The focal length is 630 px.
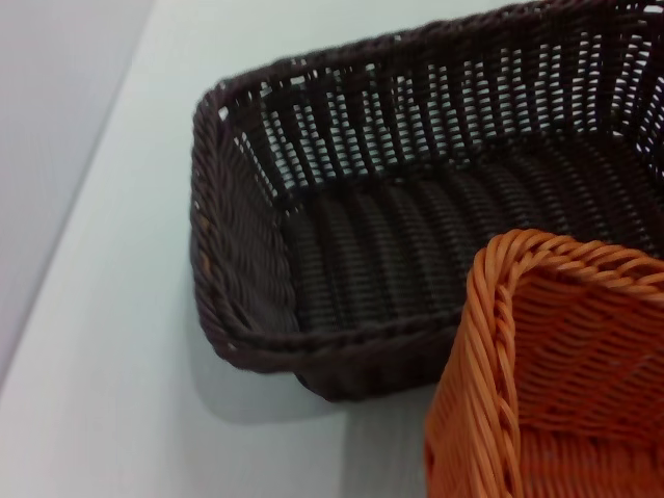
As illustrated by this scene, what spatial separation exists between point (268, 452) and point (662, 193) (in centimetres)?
32.4

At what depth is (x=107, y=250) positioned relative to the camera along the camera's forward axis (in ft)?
1.665

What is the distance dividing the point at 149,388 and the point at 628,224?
1.144 feet

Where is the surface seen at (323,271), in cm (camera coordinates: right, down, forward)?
(-0.6, 1.7, 45.6)

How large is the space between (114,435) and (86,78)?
13.93 inches

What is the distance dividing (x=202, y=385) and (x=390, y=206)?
0.189 meters

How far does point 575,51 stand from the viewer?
0.452 metres

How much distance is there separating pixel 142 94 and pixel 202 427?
340 millimetres

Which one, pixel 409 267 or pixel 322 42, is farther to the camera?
pixel 322 42

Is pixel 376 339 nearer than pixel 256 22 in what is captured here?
Yes

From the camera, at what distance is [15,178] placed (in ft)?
1.663

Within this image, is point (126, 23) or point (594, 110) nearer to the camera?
point (594, 110)

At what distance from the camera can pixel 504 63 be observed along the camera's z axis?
1.481 feet

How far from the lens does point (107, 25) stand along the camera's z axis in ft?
2.135

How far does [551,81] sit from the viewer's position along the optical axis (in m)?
0.467

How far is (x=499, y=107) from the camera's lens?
47.6 cm

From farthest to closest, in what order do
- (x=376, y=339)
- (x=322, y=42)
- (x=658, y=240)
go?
(x=322, y=42), (x=658, y=240), (x=376, y=339)

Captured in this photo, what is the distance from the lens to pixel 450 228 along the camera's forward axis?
459 millimetres

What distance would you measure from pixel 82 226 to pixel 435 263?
293mm

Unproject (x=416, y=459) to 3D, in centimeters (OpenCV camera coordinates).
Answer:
(5.0, 12.5, 38.0)

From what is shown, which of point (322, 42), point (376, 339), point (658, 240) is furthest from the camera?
point (322, 42)

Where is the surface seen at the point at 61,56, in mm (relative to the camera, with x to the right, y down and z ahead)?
(-244, -174, 576)

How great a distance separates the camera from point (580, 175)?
0.474 meters
